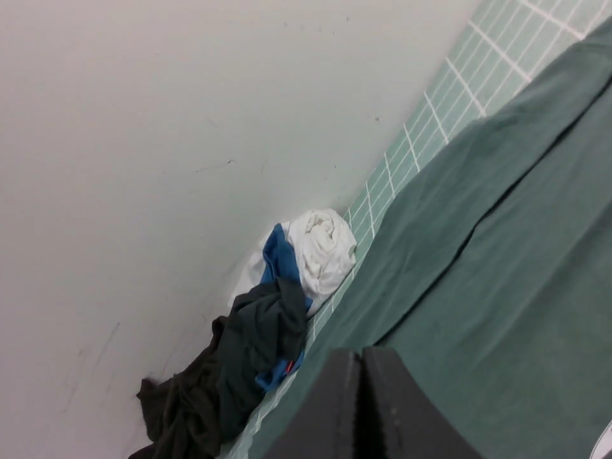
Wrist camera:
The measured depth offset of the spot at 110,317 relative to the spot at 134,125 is 7 in.
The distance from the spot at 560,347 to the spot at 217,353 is 24 in.
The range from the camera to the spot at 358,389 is 4 in.
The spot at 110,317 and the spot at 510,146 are 28 in apart.
